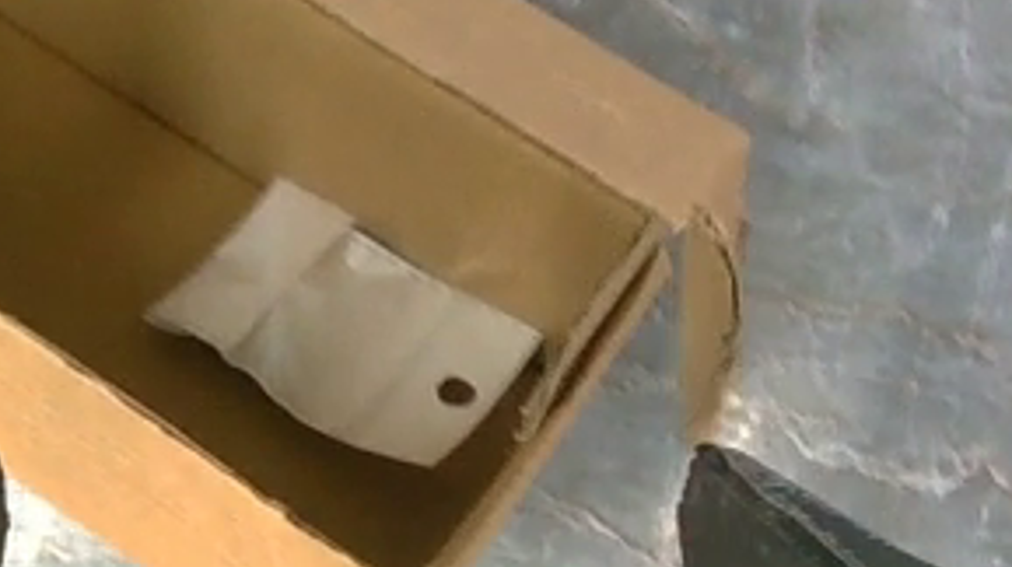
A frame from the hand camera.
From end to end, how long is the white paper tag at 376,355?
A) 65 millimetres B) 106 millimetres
A)
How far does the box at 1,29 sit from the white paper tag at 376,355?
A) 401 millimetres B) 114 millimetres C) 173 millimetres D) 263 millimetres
B)
